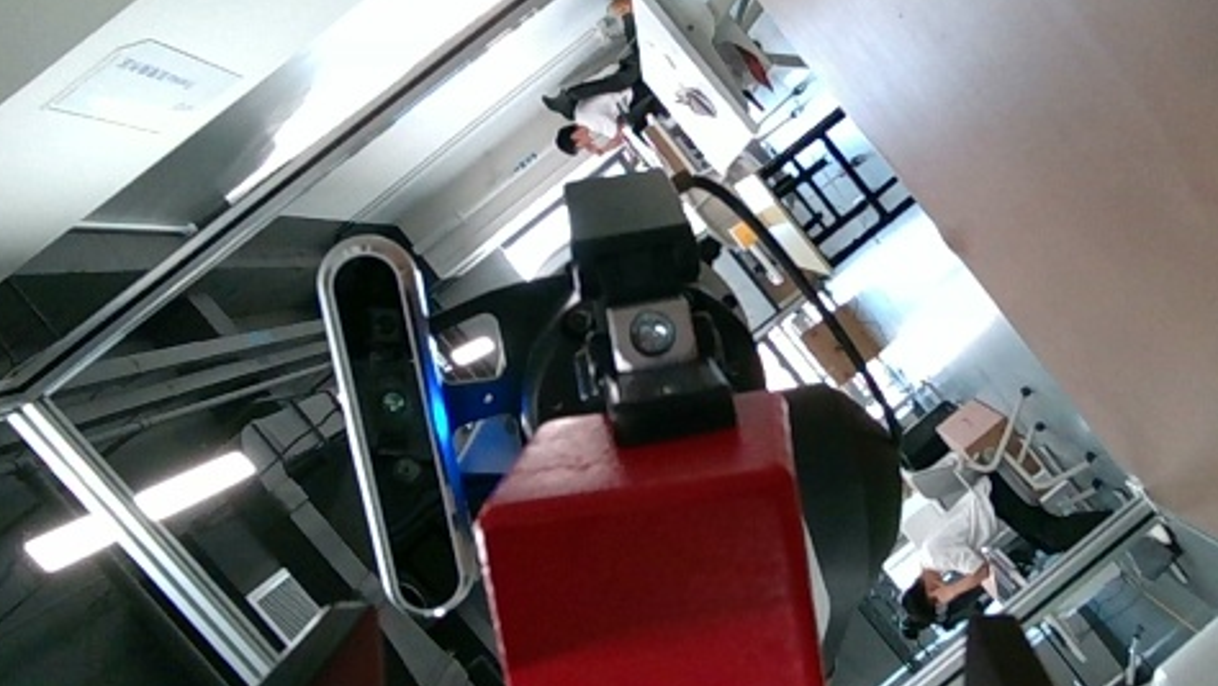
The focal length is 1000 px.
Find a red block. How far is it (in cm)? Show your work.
Location: (648, 571)
Opposite edges: (494, 616), (807, 573)
Apparent size = sqrt((807 - 494)^2 + (616 - 573)^2) = 316 px
True size ≈ 5.8 cm
Distance from the camera = focal length * true size / apparent size = 1000 * 5.8 / 316 = 18.4 cm
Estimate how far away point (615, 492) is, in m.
0.18
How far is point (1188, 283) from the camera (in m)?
0.80
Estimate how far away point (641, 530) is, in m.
0.18
